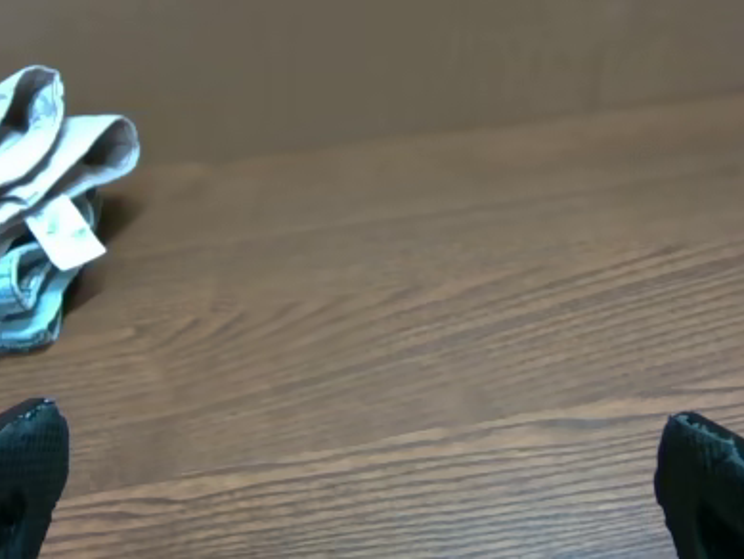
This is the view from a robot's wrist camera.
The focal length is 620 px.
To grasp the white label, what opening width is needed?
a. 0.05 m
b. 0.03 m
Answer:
b
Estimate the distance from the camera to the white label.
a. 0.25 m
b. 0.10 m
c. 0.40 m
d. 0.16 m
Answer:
c
